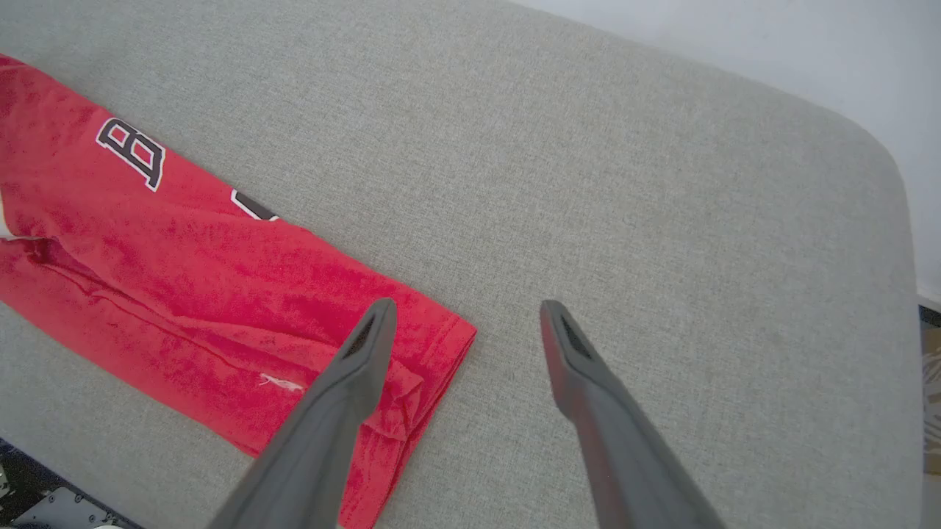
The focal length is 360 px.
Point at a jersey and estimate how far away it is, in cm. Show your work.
Pixel: (183, 294)
Opposite edges: (131, 385), (238, 201)
Apparent size = √((238 − 131)² + (385 − 201)²) = 213 px
True size ≈ 12.4 cm
Depth = focal length × true size / apparent size = 360 × 12.4 / 213 = 21.0 cm
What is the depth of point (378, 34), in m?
0.302
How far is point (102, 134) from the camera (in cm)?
25.0
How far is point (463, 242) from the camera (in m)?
0.235
